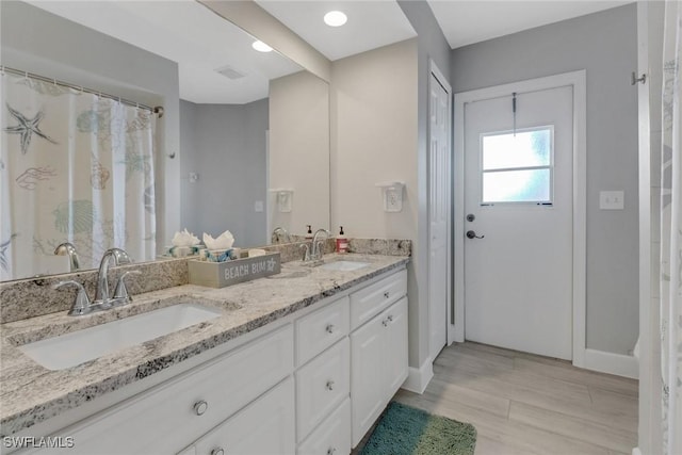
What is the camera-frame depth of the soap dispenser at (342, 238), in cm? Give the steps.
Opposite edges: (342, 226), (342, 253)
True size across the line of sight ≈ 18.5 cm
Apparent size = 253 - 226 = 27 px
Focal length ≈ 320 px
Depth = focal length * true size / apparent size = 320 * 18.5 / 27 = 219.3 cm
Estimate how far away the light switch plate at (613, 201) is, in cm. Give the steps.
Opposite edges: (599, 200), (624, 200)
True size across the line of sight ≈ 17.3 cm
Apparent size = 624 - 599 = 25 px
Depth = focal length * true size / apparent size = 320 * 17.3 / 25 = 221.4 cm
